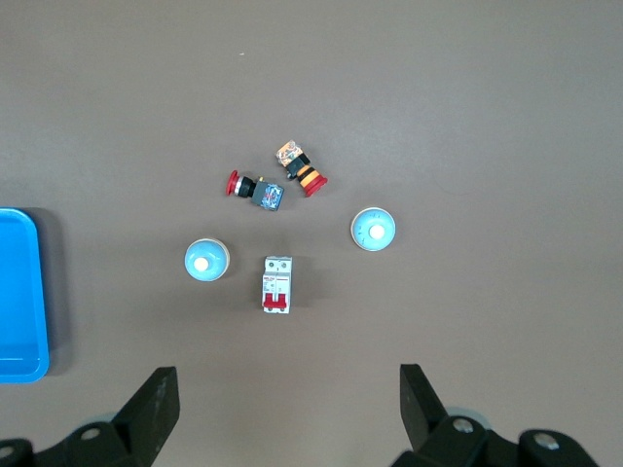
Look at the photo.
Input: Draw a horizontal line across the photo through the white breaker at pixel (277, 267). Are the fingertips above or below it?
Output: below
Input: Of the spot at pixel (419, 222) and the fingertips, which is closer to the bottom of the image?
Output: the fingertips
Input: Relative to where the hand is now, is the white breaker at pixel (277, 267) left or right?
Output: left
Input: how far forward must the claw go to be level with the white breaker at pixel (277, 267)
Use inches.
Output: 14.1 inches
